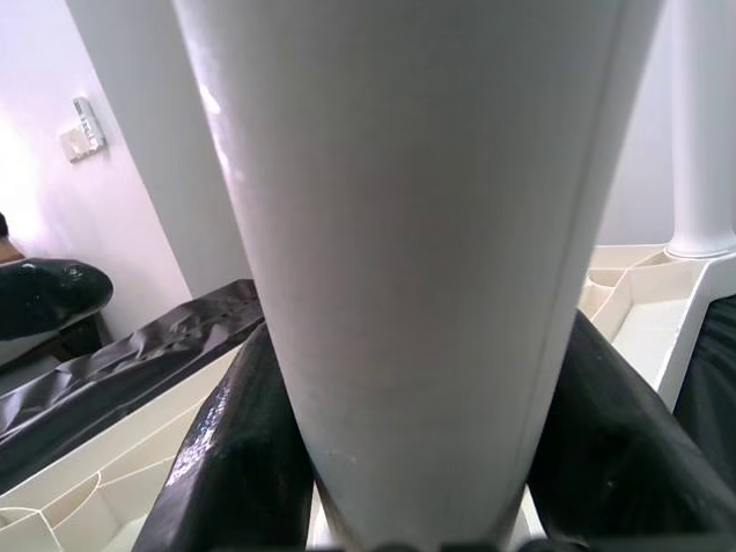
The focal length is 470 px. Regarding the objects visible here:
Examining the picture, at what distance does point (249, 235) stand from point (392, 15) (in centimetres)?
3.1

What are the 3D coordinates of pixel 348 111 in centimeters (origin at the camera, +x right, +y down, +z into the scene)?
(-0.2, -1.6, 4.6)

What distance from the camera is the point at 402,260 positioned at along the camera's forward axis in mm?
54

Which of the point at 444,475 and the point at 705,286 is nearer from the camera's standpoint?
the point at 444,475

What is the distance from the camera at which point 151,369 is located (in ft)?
1.66

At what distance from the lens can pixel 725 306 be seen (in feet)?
1.20

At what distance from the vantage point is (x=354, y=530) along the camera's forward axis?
0.07m

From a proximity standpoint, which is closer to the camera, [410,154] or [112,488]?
[410,154]

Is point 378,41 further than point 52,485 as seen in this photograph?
No

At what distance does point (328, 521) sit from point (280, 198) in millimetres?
49

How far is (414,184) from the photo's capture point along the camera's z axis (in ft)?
0.16

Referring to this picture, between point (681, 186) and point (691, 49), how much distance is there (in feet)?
0.35

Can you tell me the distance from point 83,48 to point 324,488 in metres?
1.06

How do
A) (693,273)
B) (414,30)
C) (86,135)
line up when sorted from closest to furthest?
1. (414,30)
2. (693,273)
3. (86,135)

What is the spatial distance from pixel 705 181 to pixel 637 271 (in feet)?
0.30

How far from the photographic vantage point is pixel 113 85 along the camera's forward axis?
2.950ft

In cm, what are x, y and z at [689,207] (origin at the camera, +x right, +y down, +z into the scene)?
(26.8, -5.7, 38.6)

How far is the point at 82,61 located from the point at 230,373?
1070mm

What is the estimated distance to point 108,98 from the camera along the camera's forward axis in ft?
2.93

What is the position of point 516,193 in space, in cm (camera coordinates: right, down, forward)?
(1.6, -0.9, 5.1)

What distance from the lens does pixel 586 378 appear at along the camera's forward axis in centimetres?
6.1

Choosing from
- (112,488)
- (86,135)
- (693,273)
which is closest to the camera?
(112,488)

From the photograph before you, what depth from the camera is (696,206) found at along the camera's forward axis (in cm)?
38.1
